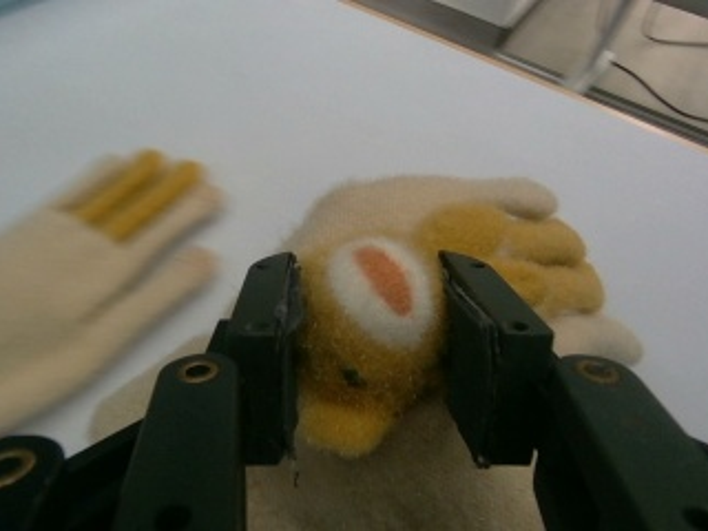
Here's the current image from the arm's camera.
how much further back is the point at [432, 76] compared to the point at [275, 368]
Close to 28.1 cm.

What is the depth value of the point at [204, 401]?
Depth: 6.1 cm.

Distance to the point at [155, 127] exceeds distance to the point at [16, 251] by how much?
The gap is 6.1 cm.

what depth is the point at [405, 290] at
Somewhere near 9.3 cm.

In this image, is the point at [585, 405] over 3 cm away from the camera?
Yes

